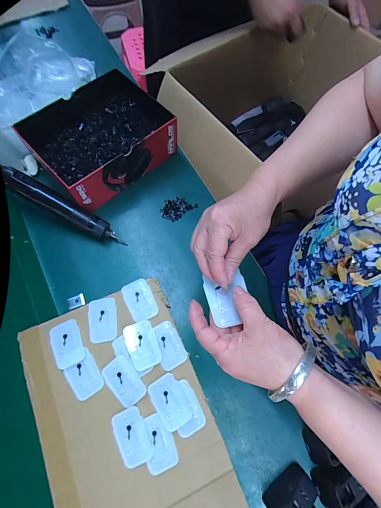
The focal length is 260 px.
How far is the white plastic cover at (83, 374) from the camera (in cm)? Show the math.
Endpoints: (84, 347), (104, 384)
Actual size ~ 6.4 cm
Size in pixels = sqrt((104 - 84)**2 + (384 - 347)**2) = 42 px
Depth = focal length * actual size / size in pixels = 260 * 6.4 / 42 = 39.6 cm
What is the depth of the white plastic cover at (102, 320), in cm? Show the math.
Endpoints: (101, 298), (104, 342)
Actual size ~ 7.3 cm
Size in pixels = sqrt((104 - 101)**2 + (342 - 298)**2) = 44 px
Depth = focal length * actual size / size in pixels = 260 * 7.3 / 44 = 43.1 cm
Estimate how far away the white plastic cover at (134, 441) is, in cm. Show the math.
Endpoints: (123, 410), (141, 465)
Actual size ~ 8.2 cm
Size in pixels = sqrt((141 - 123)**2 + (465 - 410)**2) = 58 px
Depth = focal length * actual size / size in pixels = 260 * 8.2 / 58 = 36.8 cm
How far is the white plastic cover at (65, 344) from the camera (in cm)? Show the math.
Endpoints: (61, 323), (73, 365)
Actual size ~ 7.0 cm
Size in pixels = sqrt((73 - 61)**2 + (365 - 323)**2) = 44 px
Depth = focal length * actual size / size in pixels = 260 * 7.0 / 44 = 41.4 cm
